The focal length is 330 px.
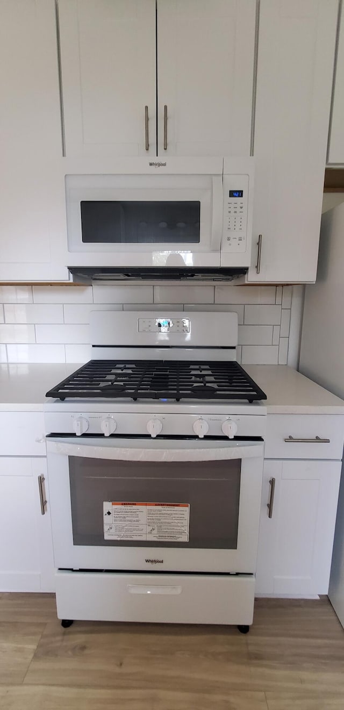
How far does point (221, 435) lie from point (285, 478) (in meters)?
0.34

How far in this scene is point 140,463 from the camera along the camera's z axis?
1.11 meters

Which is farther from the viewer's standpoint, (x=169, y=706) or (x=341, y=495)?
(x=341, y=495)

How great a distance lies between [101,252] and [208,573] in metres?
1.23

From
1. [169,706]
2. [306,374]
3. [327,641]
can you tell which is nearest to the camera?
[169,706]

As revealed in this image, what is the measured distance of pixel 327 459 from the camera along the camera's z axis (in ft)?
3.95

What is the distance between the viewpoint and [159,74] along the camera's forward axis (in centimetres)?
122

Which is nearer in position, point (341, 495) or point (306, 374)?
point (341, 495)

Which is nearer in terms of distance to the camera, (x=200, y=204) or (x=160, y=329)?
(x=200, y=204)

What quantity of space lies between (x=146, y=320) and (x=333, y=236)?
2.86 feet

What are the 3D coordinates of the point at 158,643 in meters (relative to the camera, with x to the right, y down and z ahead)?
(-0.05, 1.04, 1.18)

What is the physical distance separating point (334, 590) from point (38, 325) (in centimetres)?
176

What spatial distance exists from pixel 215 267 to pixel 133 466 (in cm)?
79

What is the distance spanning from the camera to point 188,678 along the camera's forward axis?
107 centimetres

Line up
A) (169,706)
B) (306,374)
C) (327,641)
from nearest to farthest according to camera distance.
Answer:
(169,706)
(327,641)
(306,374)

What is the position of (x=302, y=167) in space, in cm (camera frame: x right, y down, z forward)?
(51, -74, 129)

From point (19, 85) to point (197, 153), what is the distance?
0.72 m

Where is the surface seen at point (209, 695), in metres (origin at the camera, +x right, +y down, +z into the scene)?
(0.12, 1.07, 1.03)

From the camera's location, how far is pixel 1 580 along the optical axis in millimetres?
1300

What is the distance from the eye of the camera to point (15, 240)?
132cm

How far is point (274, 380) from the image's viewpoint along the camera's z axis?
4.73ft

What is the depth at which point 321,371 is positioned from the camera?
1.45 meters

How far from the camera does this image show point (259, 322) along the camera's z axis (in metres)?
1.69
